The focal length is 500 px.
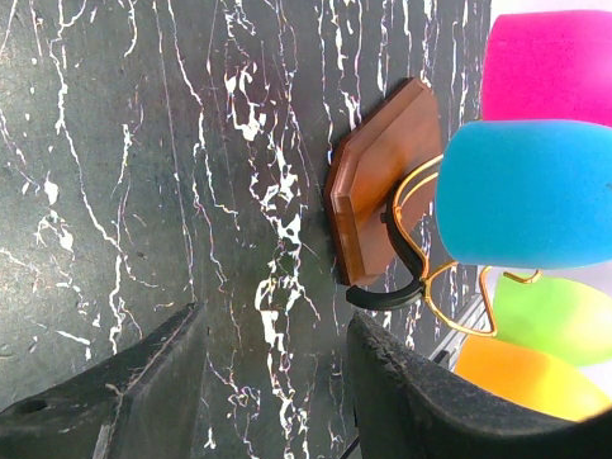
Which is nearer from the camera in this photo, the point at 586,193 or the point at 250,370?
the point at 586,193

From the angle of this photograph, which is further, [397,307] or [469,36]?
[469,36]

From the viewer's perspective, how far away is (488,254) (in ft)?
0.861

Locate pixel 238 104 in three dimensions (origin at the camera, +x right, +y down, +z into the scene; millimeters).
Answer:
(-39, -73, 292)

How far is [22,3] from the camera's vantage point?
18.5 cm

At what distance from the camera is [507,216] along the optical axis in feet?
0.805

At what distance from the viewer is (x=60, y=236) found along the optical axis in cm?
20.7

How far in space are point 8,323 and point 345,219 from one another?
251mm

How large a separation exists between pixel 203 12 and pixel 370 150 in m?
0.181

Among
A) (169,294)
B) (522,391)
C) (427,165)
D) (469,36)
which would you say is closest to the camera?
(169,294)

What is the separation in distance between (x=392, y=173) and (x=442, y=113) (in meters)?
0.183

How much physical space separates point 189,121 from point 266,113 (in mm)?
67

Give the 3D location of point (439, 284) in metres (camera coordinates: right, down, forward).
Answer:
(0.171, 0.071, 0.646)

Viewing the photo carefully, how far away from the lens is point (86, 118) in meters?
0.212

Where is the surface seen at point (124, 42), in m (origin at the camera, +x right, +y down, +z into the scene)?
(-0.082, -0.085, 0.224)

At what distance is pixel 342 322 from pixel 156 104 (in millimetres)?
261

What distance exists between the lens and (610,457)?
1.40 inches

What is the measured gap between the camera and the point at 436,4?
52.8 centimetres

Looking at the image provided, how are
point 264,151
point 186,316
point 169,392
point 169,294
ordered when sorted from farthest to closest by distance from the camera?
point 264,151 → point 169,294 → point 186,316 → point 169,392

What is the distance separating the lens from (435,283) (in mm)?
630

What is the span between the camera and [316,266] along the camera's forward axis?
0.386 metres

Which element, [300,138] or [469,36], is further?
[469,36]

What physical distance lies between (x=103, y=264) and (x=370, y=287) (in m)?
0.295
